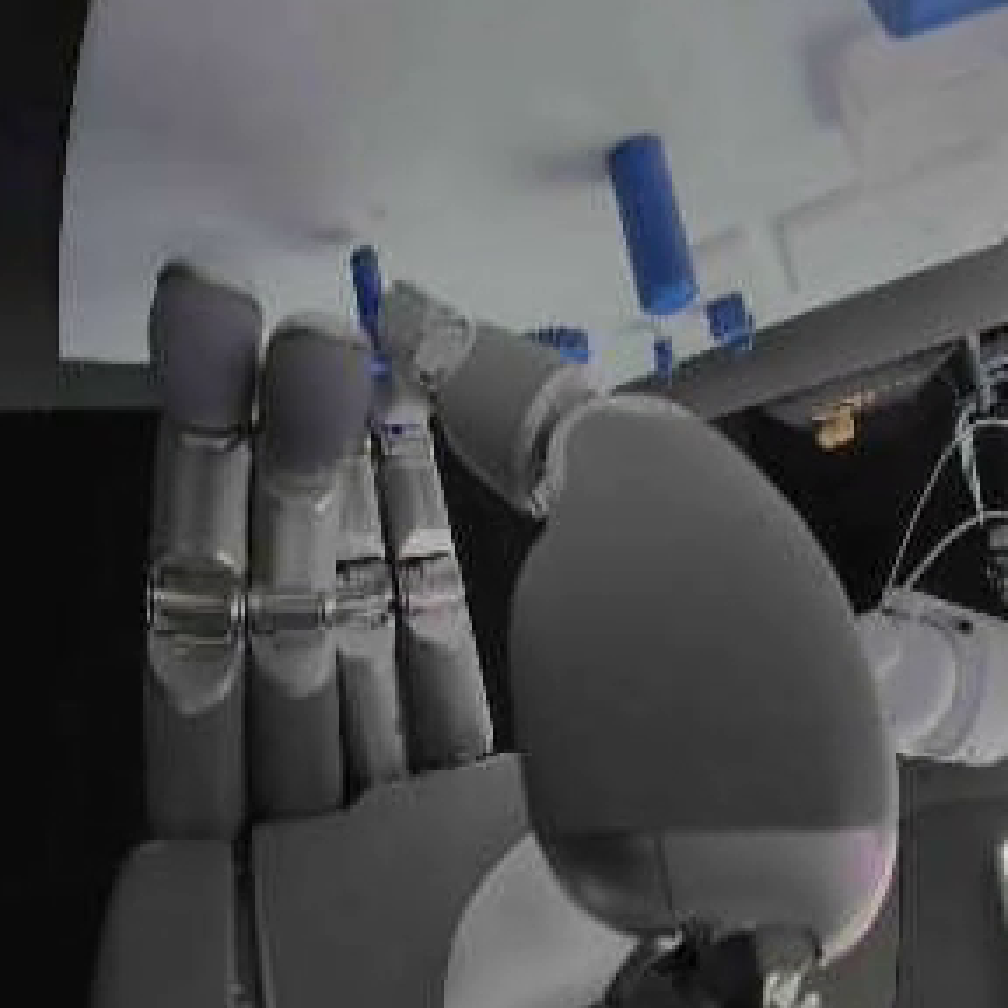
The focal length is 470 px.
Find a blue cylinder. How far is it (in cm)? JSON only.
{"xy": [663, 278], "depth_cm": 10.6}
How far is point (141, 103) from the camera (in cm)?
6.9
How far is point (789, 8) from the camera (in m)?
0.077
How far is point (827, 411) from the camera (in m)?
1.475
